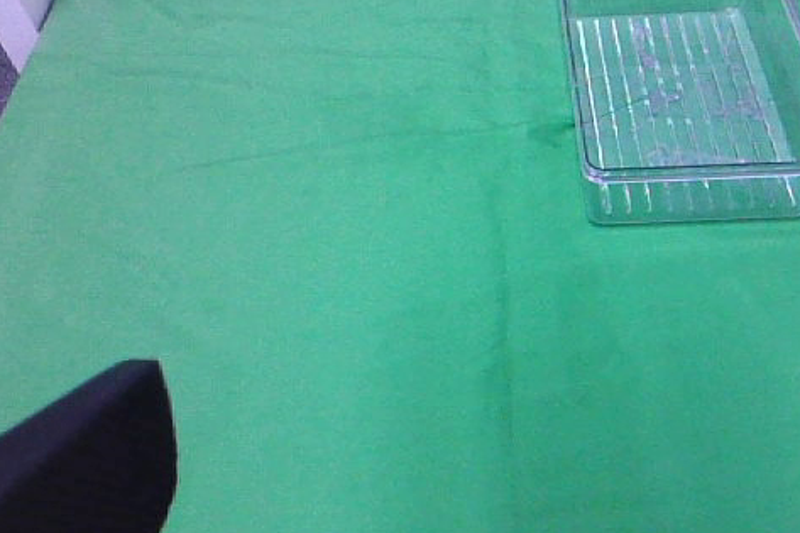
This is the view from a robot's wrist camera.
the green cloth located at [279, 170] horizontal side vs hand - left
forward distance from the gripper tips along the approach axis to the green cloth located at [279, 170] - 0.35 m
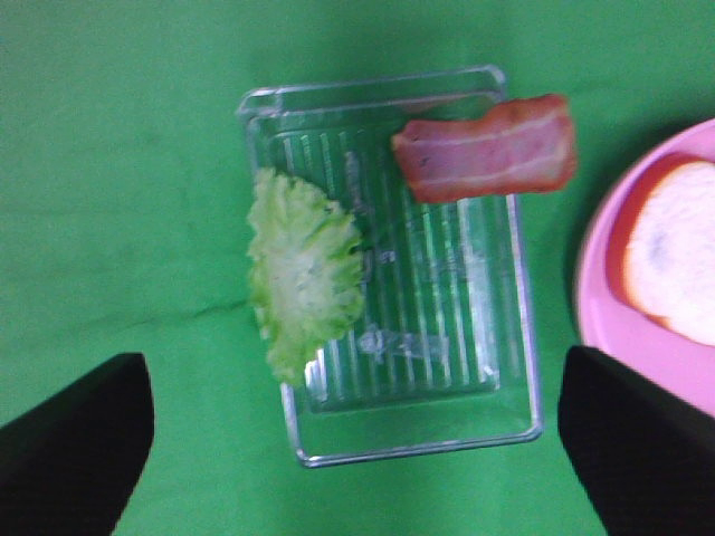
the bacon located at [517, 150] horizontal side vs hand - right
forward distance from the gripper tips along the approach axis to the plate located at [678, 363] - 0.19 m
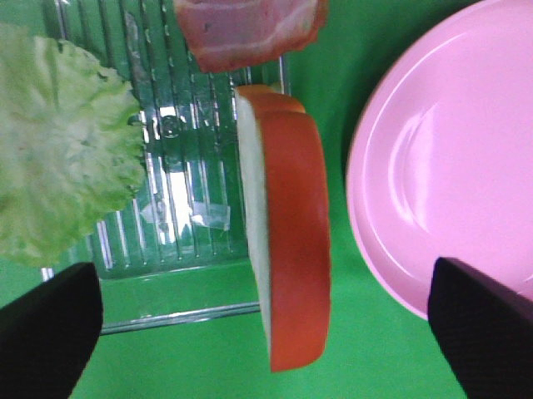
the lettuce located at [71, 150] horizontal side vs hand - left
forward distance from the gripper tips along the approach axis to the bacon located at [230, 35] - 0.14 m
